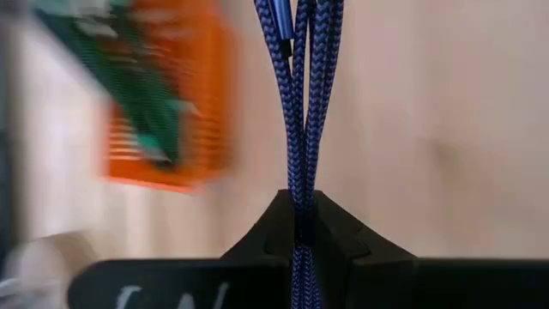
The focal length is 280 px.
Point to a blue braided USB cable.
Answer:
(299,102)

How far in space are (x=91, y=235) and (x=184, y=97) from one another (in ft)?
0.738

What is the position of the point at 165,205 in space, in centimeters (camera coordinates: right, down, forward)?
(-11.0, 4.8, 27.5)

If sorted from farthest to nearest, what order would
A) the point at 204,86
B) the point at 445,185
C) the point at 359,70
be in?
1. the point at 204,86
2. the point at 359,70
3. the point at 445,185

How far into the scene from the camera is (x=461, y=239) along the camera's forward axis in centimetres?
17.4

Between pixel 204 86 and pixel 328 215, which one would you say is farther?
pixel 204 86

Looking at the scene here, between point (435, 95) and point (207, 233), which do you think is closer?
point (435, 95)

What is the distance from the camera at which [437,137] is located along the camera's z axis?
17.9 cm

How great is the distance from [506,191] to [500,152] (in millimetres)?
24

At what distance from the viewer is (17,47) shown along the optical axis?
1.270ft

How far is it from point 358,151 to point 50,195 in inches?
15.36

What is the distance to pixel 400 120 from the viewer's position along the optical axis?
188mm

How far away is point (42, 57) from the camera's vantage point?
362mm

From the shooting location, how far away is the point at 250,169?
9.28 inches

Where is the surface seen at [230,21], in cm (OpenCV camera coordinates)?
(-4.1, -11.9, 24.2)

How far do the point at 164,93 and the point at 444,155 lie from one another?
0.686ft

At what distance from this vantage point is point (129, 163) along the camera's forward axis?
0.224m

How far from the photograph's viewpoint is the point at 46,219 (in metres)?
0.361
